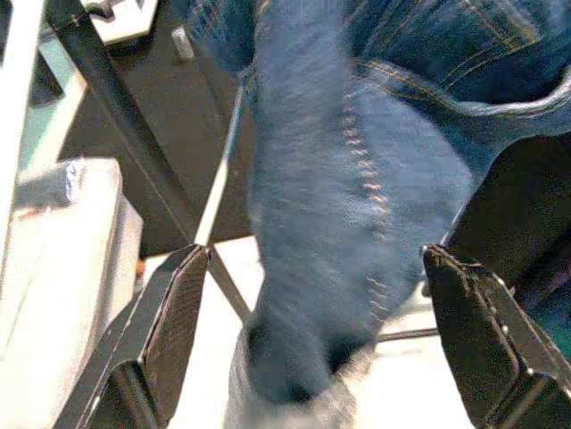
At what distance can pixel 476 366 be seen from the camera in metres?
0.08

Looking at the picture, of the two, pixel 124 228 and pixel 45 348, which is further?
pixel 124 228

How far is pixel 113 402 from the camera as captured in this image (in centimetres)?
6.6

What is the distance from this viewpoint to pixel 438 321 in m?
0.10

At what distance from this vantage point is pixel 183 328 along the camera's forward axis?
9.0 centimetres

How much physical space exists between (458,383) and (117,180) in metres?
0.89

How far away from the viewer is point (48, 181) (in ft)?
2.71

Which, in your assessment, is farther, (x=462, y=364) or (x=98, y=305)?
(x=98, y=305)

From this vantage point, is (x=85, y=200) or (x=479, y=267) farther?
(x=85, y=200)

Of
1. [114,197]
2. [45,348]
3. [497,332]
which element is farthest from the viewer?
[114,197]

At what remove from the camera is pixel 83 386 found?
0.07m

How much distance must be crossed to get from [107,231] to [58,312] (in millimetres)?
191

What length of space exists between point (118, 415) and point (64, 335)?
65.4 cm

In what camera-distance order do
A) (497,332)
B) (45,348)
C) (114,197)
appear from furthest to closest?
(114,197) > (45,348) > (497,332)

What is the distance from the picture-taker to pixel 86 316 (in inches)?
25.20

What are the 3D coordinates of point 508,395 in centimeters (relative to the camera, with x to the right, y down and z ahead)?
(4.4, 3.6, 7.2)

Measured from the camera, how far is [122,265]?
82.0 cm

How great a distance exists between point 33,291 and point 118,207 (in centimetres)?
23.9

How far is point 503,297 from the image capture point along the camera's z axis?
8.1cm

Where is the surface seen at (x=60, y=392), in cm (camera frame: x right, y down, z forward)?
(-35.3, 27.5, 56.1)

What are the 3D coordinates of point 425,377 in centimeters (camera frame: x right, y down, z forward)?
(29.2, 34.9, 77.7)

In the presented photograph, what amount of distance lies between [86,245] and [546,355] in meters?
0.79
